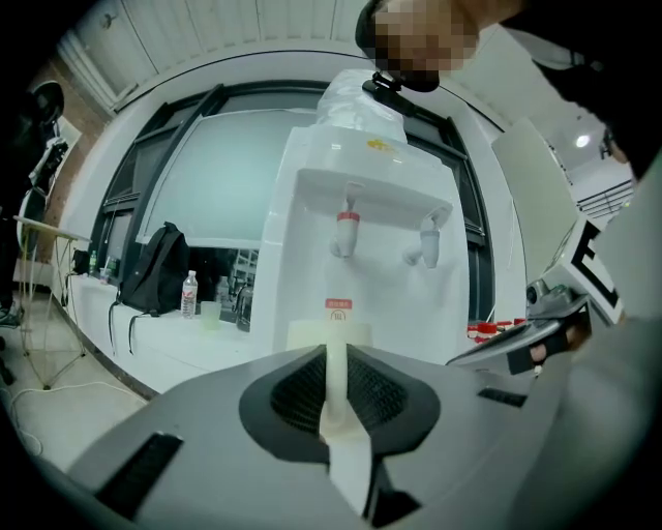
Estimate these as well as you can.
Q1. Which is closer to the camera if you compare the spot at <313, 269> and the spot at <271, 141>?
A1. the spot at <313, 269>

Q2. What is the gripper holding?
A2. A pale cup

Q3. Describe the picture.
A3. A fisheye view from a gripper shows a white water dispenser in front of a window, with a backpack and a bottle on the ledge to the left and a person's blurred face at the top.

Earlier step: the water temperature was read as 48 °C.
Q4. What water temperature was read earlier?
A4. 48 °C

Q5. please estimate depth for the red label at pixel <338, 305>
Answer in meters. No need to be exact.
A5. approx. 0.19 m

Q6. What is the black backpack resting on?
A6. The black backpack is on the white window ledge.

Q7. Could you estimate how far the spot at <452, 148> is from the camera, in meters? No need to be exact.
A7. approx. 1.01 m

